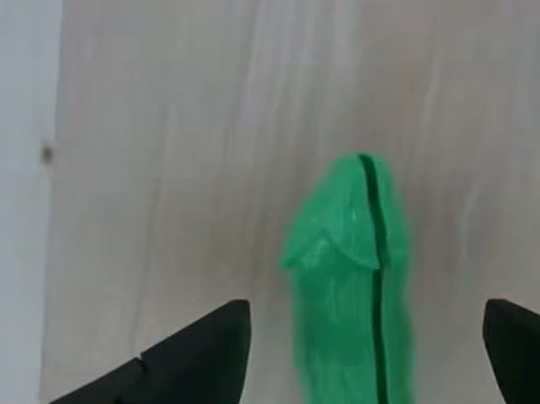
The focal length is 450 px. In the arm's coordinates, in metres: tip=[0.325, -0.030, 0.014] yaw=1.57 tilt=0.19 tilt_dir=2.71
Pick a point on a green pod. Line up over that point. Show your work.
Green pod: pixel (347, 253)
Where the gripper would land: (363, 305)
Offset right in the picture ≈ -0.005 m
Offset up in the picture ≈ 0.016 m
Picture right, in the arm's axes = (cos(yaw), sin(yaw)) = (cos(1.57), sin(1.57)) = (0.001, 1.000)
Picture up, in the arm's axes = (-sin(yaw), cos(yaw)) = (-1.000, 0.001)
Move = offset right × picture right + offset up × picture up = -0.005 × (0.001, 1.000) + 0.016 × (-1.000, 0.001) = (-0.016, -0.005) m
New position = tip + move = (0.325, -0.030) + (-0.016, -0.005) = (0.309, -0.035) m
Length of the move = √((-0.016)² + (-0.005)²) = 0.017 m
Lined up before moving (within 0.02 m)? 0.017 < 0.02, so yes
